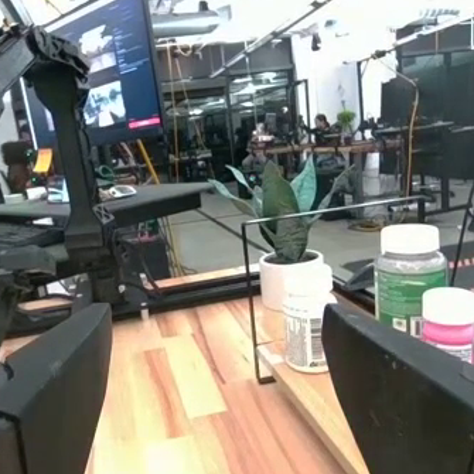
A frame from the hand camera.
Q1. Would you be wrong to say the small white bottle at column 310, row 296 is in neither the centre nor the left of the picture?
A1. No

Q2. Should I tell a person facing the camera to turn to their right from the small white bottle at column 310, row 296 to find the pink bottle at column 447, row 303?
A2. No

